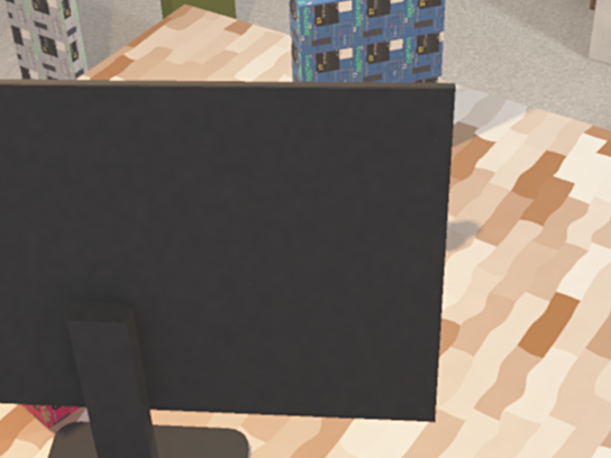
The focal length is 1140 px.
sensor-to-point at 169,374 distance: 108.8 centimeters
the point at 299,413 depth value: 110.9 centimeters
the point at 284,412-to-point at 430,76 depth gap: 46.9 centimeters
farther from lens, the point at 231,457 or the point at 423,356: the point at 231,457
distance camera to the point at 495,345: 136.6 centimeters
